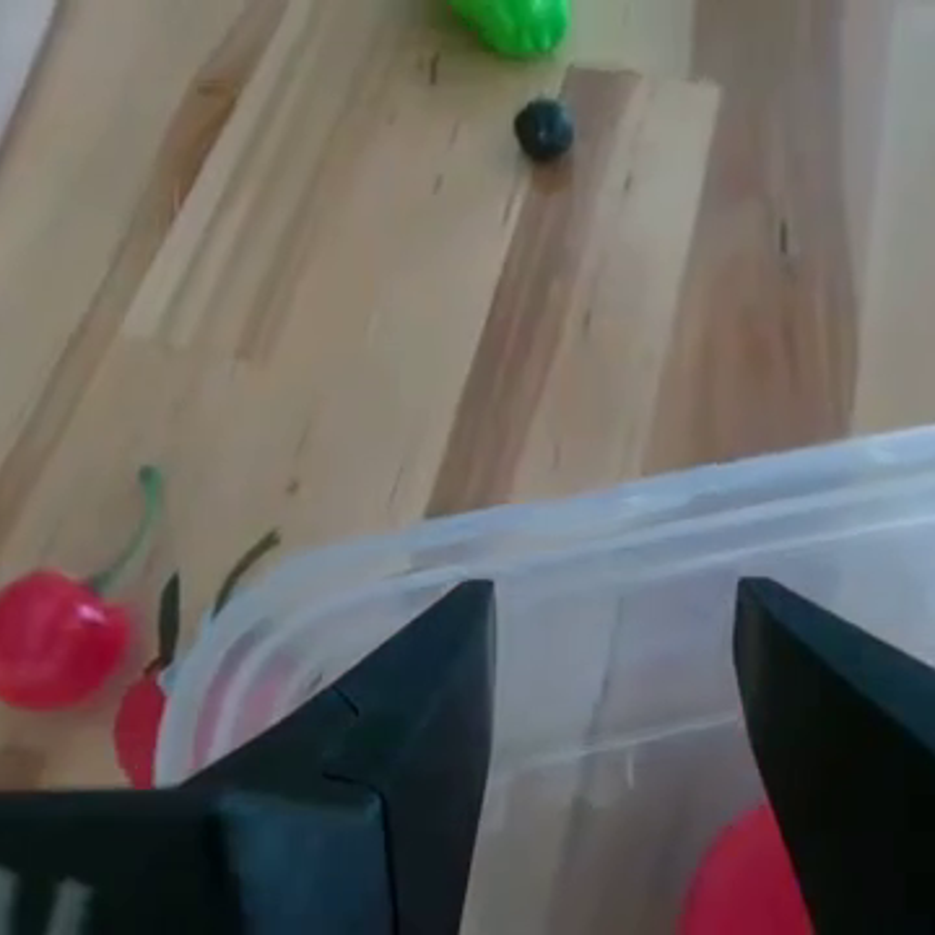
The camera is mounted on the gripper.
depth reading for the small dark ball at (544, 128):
21.6 cm.
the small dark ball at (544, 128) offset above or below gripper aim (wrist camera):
Up by 6.2 cm.
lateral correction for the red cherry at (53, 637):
Left.
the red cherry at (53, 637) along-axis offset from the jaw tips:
3.9 cm.
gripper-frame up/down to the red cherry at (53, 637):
Down by 2.8 cm.
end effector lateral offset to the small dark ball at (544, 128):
Left by 1.1 cm.
